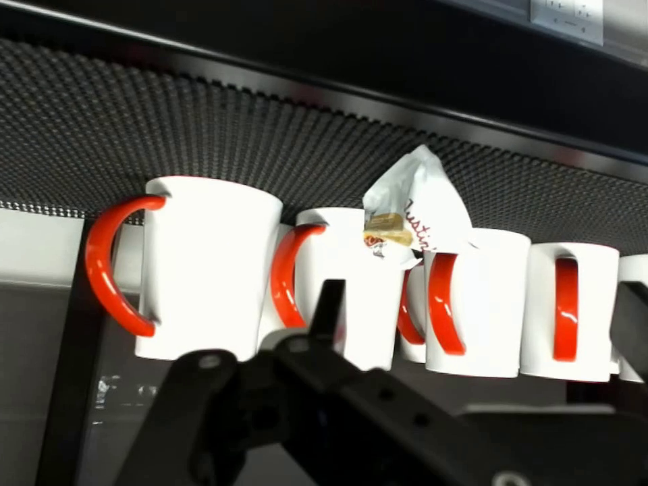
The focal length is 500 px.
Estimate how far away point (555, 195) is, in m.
0.28
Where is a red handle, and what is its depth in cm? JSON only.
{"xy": [302, 231], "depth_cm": 32.4}
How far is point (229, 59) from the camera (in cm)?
16.6
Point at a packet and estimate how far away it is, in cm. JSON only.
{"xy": [416, 213], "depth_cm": 23.8}
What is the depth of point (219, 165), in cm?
26.9
